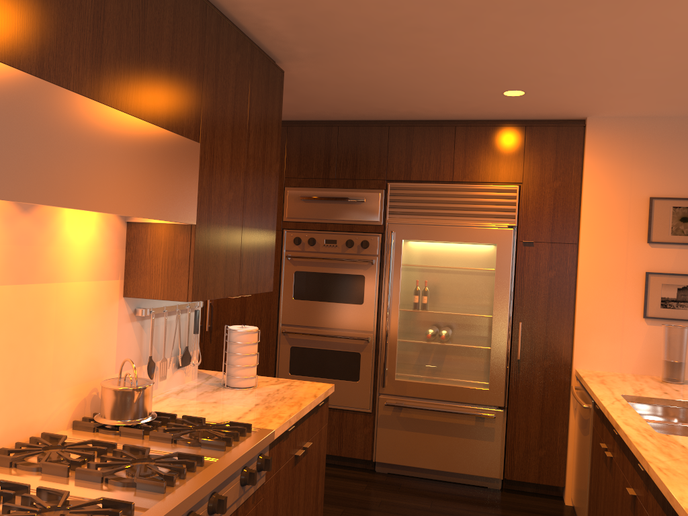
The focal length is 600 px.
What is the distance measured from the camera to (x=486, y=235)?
4.13 meters

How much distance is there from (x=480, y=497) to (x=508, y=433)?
18.6 inches

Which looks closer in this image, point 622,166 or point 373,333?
point 622,166

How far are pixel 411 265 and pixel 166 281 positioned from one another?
2260 millimetres

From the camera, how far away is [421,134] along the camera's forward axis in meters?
4.27

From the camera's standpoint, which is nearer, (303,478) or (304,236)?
(303,478)

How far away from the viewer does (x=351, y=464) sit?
4.48 meters

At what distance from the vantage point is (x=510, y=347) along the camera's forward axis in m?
4.39

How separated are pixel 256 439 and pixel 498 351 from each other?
2.42 meters

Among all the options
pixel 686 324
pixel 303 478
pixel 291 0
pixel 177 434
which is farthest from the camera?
pixel 686 324

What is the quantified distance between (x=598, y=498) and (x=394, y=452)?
5.07 ft

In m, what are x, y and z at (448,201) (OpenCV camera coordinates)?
(0.74, -0.40, 4.23)

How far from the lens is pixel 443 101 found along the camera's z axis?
148 inches

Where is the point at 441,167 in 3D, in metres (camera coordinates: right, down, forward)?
(0.69, -0.64, 4.23)

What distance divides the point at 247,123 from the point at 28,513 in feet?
6.08

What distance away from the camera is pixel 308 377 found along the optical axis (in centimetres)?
445

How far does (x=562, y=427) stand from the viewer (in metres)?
4.02

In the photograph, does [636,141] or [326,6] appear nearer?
[326,6]

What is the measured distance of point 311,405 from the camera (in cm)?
271

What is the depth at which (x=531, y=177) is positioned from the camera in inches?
161

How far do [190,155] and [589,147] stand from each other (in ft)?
9.23

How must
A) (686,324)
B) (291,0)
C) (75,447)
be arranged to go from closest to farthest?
(75,447) → (291,0) → (686,324)

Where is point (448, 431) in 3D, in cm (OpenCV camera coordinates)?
(73, 122, 418)
